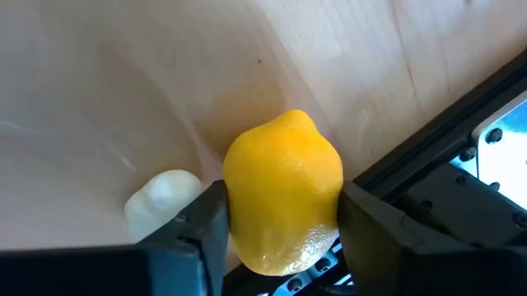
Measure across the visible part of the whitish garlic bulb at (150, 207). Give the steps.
Actual size ≈ 3.4 cm
Edge pixels: (127, 228), (191, 172)
Size in the image = √((191 - 127)² + (228 - 172)²) = 85 px
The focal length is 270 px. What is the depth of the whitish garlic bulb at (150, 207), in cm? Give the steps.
Depth = focal length · actual size / size in the image = 270 · 3.4 / 85 = 10.8 cm
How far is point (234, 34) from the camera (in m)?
0.09
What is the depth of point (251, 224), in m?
0.10
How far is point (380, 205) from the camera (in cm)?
7.9
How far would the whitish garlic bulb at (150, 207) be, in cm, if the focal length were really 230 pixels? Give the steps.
Depth = focal length · actual size / size in the image = 230 · 3.4 / 85 = 9.2 cm
